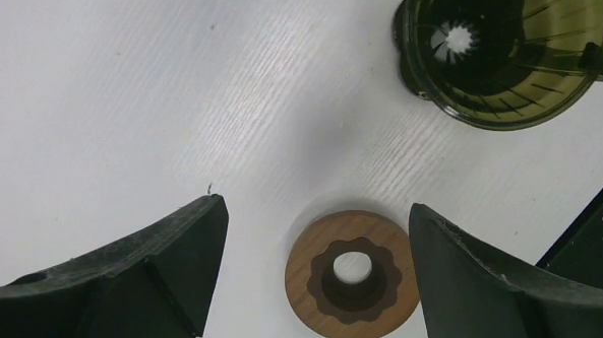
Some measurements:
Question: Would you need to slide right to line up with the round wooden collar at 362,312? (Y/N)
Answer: Y

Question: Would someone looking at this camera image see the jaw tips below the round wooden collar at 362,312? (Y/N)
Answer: N.

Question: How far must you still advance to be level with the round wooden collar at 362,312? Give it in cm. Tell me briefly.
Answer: 1.7 cm ahead.

